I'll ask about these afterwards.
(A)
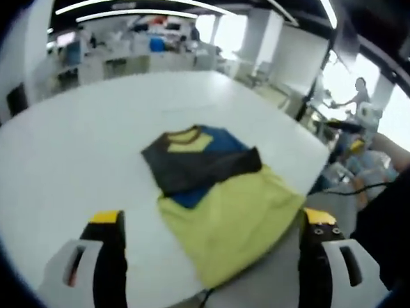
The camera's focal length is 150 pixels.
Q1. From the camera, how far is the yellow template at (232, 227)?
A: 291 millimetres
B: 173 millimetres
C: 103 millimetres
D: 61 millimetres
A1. A

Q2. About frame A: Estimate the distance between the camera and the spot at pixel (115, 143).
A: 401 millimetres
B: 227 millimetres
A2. A

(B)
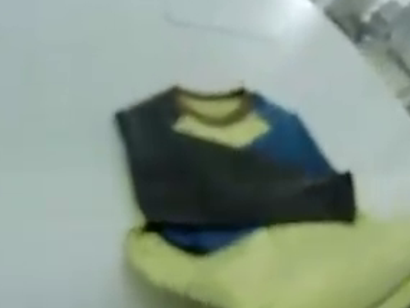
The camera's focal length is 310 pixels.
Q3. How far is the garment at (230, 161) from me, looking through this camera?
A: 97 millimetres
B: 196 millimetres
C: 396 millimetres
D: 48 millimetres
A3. C

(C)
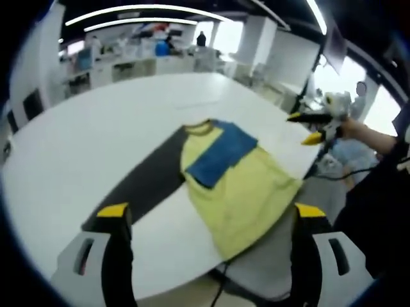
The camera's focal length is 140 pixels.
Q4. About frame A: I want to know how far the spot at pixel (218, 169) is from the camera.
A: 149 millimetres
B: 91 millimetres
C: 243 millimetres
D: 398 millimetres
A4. D

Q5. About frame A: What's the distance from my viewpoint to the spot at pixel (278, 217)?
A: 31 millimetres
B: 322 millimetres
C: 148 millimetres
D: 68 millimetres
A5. B

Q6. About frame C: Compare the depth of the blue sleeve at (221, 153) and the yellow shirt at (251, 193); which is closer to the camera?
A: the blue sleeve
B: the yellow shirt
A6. B

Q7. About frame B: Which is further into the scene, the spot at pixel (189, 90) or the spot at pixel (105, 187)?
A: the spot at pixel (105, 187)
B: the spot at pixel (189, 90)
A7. B

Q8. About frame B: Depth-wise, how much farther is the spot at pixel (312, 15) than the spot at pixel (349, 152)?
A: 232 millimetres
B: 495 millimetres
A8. B

